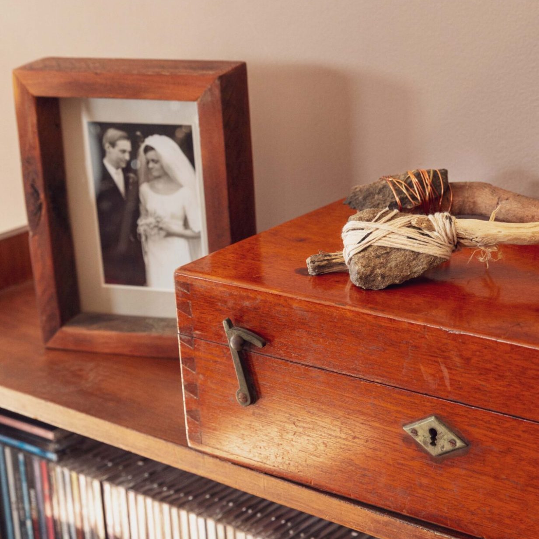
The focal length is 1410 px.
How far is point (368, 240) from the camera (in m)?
1.168
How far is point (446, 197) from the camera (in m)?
1.286
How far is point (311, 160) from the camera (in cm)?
154.9
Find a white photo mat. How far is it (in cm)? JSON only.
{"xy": [86, 196], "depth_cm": 153.7}
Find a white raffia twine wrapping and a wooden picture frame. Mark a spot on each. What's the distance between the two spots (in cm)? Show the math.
White raffia twine wrapping: pixel (406, 235), depth ≈ 116.9 cm
Wooden picture frame: pixel (53, 193), depth ≈ 152.2 cm
Gap in the image plane ≈ 37.4 cm
Depth gap = 152.2 - 116.9 = 35.3 cm
Distance = sqrt(gap in the image plane^2 + depth gap^2) = sqrt(37.4^2 + 35.3^2) = 51.4 cm
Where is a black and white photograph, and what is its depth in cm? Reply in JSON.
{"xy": [145, 200], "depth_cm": 150.7}
